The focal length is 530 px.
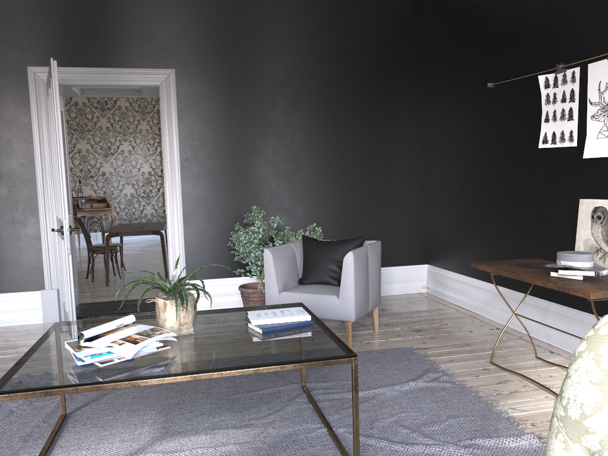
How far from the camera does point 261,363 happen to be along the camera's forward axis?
2184mm

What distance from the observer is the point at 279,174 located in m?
5.75

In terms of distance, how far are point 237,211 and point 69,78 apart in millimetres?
2113

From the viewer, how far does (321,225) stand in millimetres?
5909

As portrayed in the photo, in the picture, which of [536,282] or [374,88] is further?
[374,88]

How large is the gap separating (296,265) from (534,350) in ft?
6.46

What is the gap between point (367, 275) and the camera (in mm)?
4183

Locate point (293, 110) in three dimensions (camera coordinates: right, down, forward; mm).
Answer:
(-119, -1389, 5724)

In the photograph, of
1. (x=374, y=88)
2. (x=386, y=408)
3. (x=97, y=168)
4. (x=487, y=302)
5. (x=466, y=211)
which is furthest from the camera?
(x=97, y=168)

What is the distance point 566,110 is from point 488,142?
1.04 m

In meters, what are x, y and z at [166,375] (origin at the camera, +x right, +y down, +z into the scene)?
(-0.55, 0.54, 2.09)

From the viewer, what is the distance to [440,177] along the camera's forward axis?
5.82m

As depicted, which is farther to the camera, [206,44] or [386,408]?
[206,44]

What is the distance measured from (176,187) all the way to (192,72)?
1.20 m

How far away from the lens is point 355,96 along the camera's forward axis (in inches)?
231

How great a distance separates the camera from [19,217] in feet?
17.1

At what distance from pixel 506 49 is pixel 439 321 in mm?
2476

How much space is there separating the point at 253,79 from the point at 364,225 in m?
2.02

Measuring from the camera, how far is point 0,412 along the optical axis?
10.3ft

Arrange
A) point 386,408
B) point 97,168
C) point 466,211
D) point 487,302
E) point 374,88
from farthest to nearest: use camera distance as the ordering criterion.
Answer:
point 97,168 → point 374,88 → point 466,211 → point 487,302 → point 386,408

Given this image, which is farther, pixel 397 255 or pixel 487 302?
pixel 397 255

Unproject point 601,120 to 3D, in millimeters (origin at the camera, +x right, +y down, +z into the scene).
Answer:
(2008, -798, 3550)

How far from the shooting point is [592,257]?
2.99 meters
